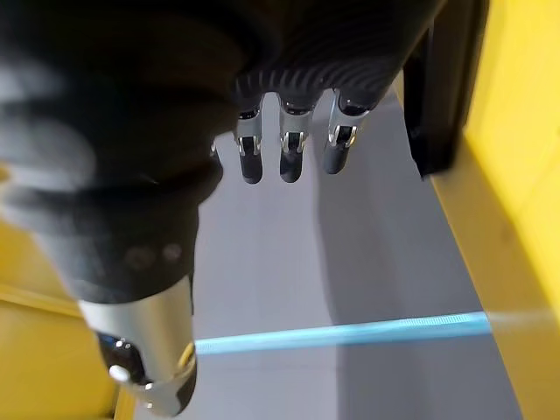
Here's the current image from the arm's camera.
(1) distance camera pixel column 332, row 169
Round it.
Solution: 7in
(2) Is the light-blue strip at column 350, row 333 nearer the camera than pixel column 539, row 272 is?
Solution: No
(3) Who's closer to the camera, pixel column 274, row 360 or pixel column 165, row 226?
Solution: Pixel column 165, row 226
